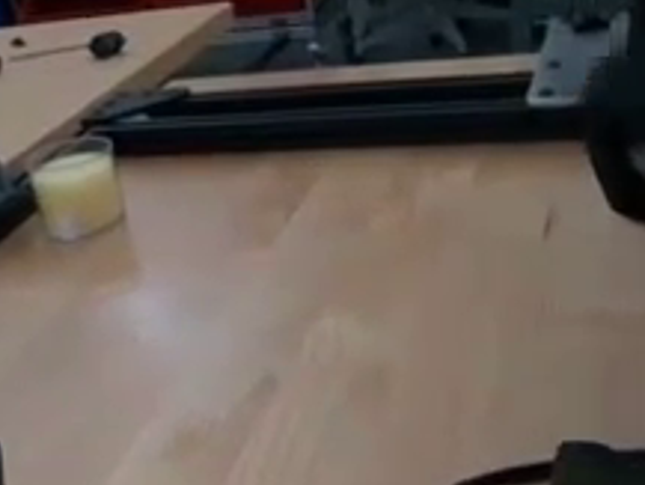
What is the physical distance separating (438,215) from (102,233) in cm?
18.5

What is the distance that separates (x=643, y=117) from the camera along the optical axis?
0.815 feet

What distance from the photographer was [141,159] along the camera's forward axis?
648 millimetres

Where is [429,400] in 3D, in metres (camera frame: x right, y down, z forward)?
(0.038, 0.058, 0.361)

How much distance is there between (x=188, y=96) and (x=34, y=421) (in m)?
0.375

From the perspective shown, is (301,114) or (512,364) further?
(301,114)

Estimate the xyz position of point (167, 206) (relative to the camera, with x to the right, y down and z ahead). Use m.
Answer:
(-0.092, -0.021, 0.564)

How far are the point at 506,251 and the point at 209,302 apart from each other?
0.139 metres

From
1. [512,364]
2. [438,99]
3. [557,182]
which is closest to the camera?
[512,364]

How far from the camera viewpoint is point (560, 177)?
532 millimetres

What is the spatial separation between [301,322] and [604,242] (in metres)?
0.145

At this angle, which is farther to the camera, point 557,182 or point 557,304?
point 557,182

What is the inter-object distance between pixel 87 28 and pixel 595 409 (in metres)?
0.851

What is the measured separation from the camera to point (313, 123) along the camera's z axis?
61.3cm

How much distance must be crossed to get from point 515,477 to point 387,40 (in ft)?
9.854

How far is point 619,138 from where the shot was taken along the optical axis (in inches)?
10.22

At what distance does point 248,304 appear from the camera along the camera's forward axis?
17.47 inches

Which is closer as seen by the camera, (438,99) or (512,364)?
(512,364)

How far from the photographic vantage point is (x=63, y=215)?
531mm

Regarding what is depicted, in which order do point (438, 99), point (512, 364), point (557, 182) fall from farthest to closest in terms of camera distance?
point (438, 99)
point (557, 182)
point (512, 364)

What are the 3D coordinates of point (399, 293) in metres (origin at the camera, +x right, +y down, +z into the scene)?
(0.033, 0.023, 0.437)

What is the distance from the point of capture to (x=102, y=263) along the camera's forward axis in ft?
1.654

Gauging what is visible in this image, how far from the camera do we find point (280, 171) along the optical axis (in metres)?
0.591
